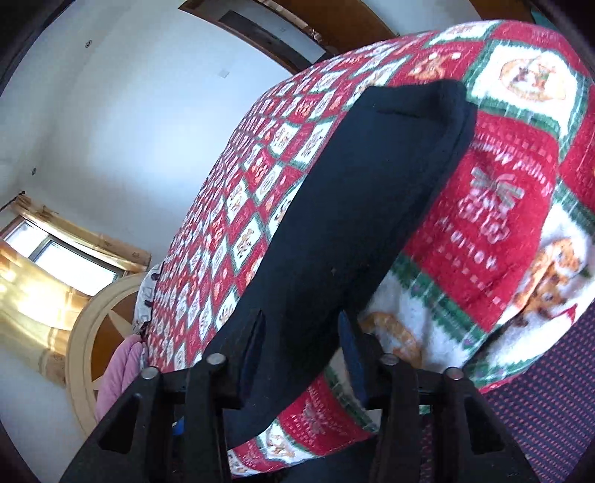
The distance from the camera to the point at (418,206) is 100 mm.
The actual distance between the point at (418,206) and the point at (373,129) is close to 73 mm.
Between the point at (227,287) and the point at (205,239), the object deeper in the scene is the point at (205,239).
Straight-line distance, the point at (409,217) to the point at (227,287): 322 mm.
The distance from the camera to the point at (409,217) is 103 mm.
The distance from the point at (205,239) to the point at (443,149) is 731 mm.
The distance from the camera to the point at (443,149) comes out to 89 mm.
